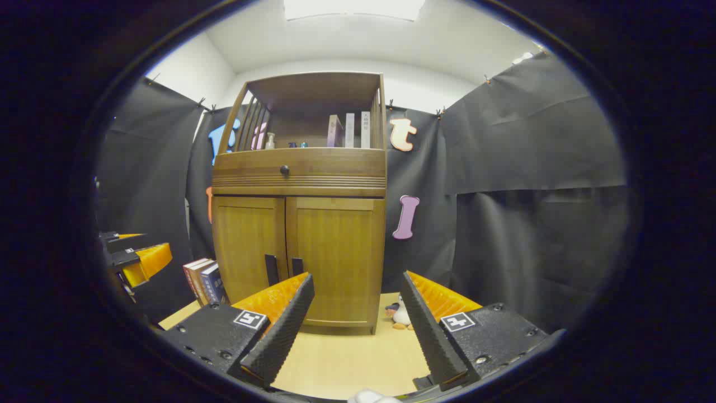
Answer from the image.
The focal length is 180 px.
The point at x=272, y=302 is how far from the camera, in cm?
It's about 9.3 cm away.
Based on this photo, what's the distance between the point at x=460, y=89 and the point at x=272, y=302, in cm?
I get 203.8 cm.
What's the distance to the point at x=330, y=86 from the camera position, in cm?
Roughly 62.6 cm.
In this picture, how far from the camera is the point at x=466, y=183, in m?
About 0.890 m.
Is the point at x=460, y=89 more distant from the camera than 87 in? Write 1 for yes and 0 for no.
0
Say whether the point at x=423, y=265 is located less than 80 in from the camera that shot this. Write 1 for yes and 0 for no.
1
